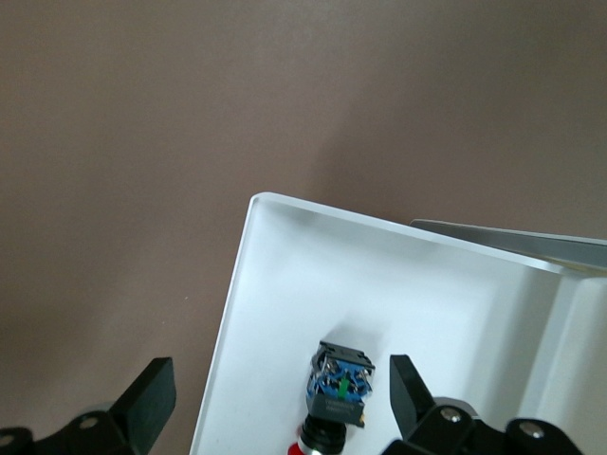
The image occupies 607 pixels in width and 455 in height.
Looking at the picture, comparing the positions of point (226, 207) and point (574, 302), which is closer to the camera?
point (574, 302)

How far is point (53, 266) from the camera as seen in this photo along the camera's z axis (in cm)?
36.6

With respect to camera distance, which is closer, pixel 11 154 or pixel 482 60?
pixel 11 154

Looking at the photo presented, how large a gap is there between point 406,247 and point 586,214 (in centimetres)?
31.7

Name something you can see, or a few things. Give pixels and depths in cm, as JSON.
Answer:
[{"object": "button", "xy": [340, 388], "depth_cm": 22.4}, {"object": "drawer floor", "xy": [285, 275], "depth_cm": 24.2}]

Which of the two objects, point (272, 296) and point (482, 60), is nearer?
point (272, 296)

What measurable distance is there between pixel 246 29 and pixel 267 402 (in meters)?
0.338

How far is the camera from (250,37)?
1.195 feet

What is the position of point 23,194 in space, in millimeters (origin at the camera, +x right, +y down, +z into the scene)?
(-277, -34, 356)

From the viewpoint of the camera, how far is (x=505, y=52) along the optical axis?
1.296 feet

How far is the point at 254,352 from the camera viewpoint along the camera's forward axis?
0.245 metres

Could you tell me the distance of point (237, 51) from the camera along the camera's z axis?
1.195ft

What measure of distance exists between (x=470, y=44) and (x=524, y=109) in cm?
9.4

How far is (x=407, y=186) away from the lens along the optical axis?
1.306ft

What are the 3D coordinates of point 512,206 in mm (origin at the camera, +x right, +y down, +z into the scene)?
(235, -26, 414)

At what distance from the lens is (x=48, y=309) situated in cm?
36.9

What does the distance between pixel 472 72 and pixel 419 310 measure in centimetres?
28.3

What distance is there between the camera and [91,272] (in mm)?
371
